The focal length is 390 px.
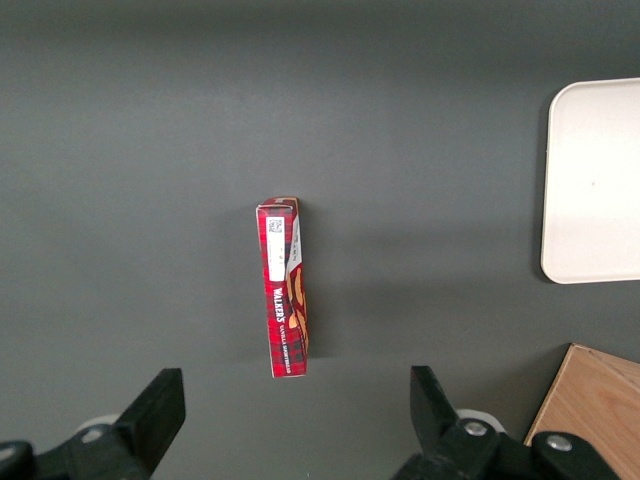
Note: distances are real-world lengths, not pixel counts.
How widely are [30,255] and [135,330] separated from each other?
0.585 ft

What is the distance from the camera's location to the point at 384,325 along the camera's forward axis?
561 mm

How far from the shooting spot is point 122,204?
20.79 inches

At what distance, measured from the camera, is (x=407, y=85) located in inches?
19.45

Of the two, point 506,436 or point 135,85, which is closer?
point 506,436

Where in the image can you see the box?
[282,290]

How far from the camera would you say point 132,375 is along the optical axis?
583 millimetres

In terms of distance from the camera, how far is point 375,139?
1.665 feet

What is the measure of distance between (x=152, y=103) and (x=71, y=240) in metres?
0.224

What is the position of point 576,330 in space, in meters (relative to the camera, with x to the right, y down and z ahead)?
(0.370, 0.124, 0.561)

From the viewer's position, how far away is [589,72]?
0.489m

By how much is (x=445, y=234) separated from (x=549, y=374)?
10.72 inches

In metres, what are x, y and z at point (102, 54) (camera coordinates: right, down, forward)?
(-0.279, -0.242, 0.489)

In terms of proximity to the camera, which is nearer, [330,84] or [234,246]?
[330,84]

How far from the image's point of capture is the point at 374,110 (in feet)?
1.642

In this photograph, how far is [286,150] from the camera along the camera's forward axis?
511 millimetres

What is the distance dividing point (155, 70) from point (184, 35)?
0.057 metres

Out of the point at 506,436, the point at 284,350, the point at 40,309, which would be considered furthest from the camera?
the point at 40,309
